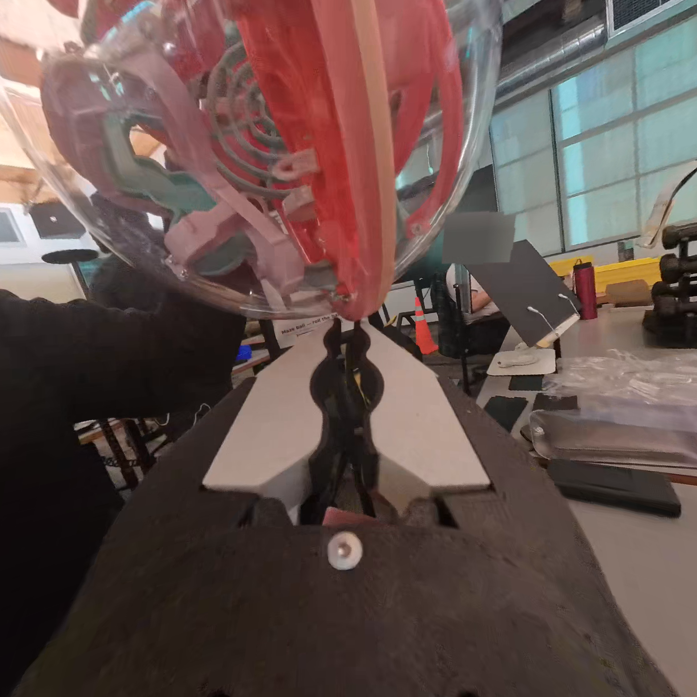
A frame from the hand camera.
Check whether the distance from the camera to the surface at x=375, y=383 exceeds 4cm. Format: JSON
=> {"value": true}
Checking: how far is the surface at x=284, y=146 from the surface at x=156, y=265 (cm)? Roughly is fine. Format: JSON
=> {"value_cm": 6}
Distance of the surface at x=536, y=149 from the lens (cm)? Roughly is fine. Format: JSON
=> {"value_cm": 392}
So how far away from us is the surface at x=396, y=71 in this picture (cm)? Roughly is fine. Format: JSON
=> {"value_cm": 7}
